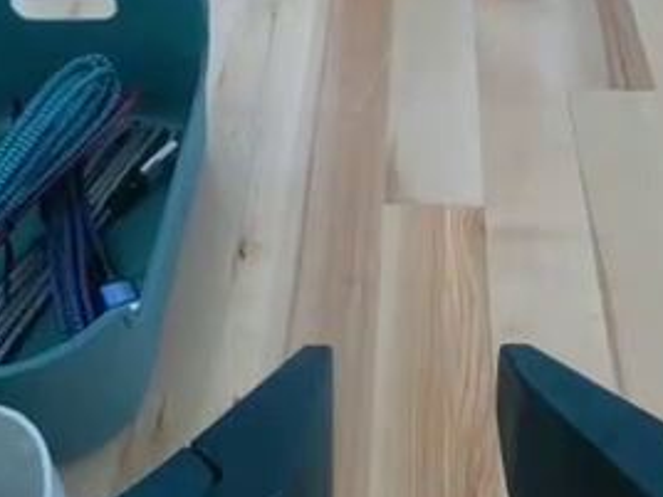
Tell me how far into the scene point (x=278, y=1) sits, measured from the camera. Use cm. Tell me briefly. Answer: Roughly 46.3 cm from the viewpoint.
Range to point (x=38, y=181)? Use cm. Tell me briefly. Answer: About 31.5 cm.
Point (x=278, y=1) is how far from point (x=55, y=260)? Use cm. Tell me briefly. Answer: approx 22.3 cm
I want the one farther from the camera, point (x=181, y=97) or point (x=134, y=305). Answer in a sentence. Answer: Point (x=181, y=97) is more distant.
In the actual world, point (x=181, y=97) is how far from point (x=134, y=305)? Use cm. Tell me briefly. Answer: Roughly 15.8 cm.
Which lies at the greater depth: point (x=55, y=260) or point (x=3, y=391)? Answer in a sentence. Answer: It would be point (x=55, y=260).
